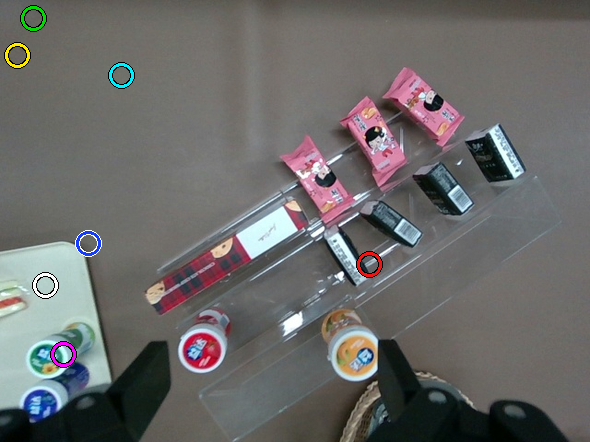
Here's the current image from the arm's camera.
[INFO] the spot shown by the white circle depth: 56.3 cm.
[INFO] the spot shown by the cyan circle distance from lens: 55.8 cm.
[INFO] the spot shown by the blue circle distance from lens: 56.6 cm.
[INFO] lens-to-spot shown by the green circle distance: 54.4 cm.
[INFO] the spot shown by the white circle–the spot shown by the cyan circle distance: 35.8 cm.
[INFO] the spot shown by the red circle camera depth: 58.6 cm.
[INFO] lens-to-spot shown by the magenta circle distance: 48.7 cm.
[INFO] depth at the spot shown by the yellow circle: 54.5 cm.
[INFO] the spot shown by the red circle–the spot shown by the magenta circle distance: 46.7 cm.
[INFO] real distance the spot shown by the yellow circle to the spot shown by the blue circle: 30.9 cm.
